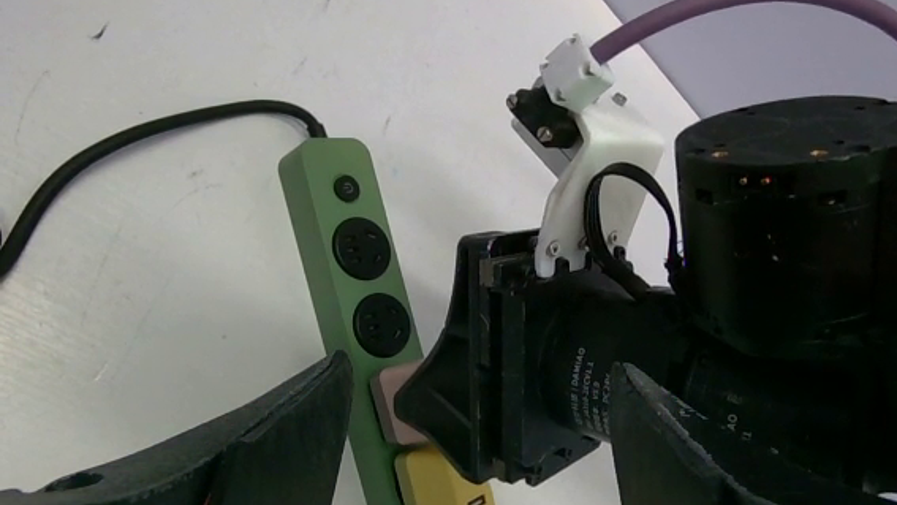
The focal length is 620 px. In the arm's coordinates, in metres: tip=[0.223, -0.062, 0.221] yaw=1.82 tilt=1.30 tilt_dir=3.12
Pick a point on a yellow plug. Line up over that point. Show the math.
Yellow plug: at (445, 501)
Going straight down, the gripper lands at: (187, 430)
Error right in the picture ≈ 0.102 m
Error up in the picture ≈ -0.030 m
Picture right, in the arm's axes = (cos(yaw), sin(yaw)) = (cos(1.82), sin(1.82)) = (-0.247, 0.969)
Picture up, in the arm's axes = (-sin(yaw), cos(yaw)) = (-0.969, -0.247)
Move = error right × picture right + error up × picture up = 0.102 × (-0.247, 0.969) + (-0.030) × (-0.969, -0.247) = (0.004, 0.106) m
New position = tip + move = (0.223, -0.062) + (0.004, 0.106) = (0.227, 0.044) m
Distance to move = √(0.004² + 0.106²) = 0.106 m
Lined up before the move (within 0.02 m)? 0.106 ≥ 0.02, so no
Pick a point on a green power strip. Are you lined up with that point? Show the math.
Green power strip: at (328, 176)
Going straight down, the gripper lands at: (187, 430)
Error right in the picture ≈ 0.042 m
Error up in the picture ≈ 0.142 m
Picture right, in the arm's axes = (cos(yaw), sin(yaw)) = (cos(1.82), sin(1.82)) = (-0.247, 0.969)
Picture up, in the arm's axes = (-sin(yaw), cos(yaw)) = (-0.969, -0.247)
Move = error right × picture right + error up × picture up = 0.042 × (-0.247, 0.969) + 0.142 × (-0.969, -0.247) = (-0.148, 0.006) m
New position = tip + move = (0.223, -0.062) + (-0.148, 0.006) = (0.075, -0.056) m
Distance to move = √((-0.148)² + 0.006²) = 0.148 m
Lined up (within 0.02 m)? 0.148 ≥ 0.02, so no
